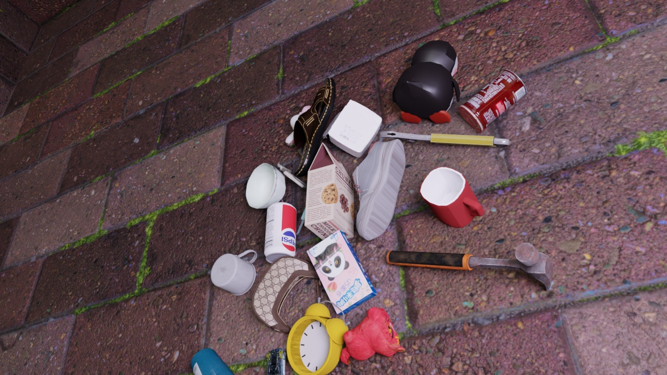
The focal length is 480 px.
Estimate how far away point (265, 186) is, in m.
1.165
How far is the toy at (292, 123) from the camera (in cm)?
127.4
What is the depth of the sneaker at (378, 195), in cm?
103.0
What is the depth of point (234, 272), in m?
1.089
